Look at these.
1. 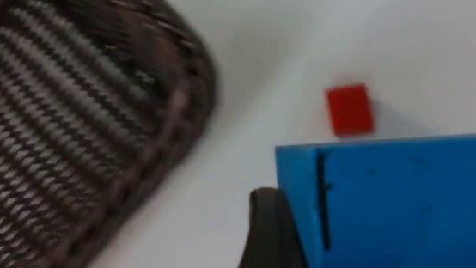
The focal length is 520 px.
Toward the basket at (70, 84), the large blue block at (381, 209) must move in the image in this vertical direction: up.
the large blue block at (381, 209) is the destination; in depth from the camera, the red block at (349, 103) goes closer
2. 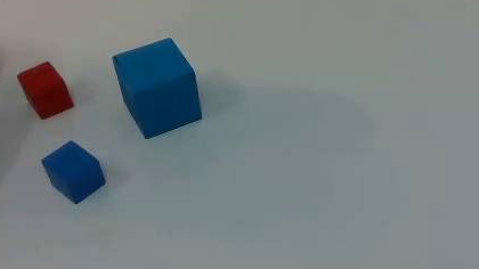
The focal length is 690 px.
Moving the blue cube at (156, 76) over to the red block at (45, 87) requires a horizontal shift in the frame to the left.
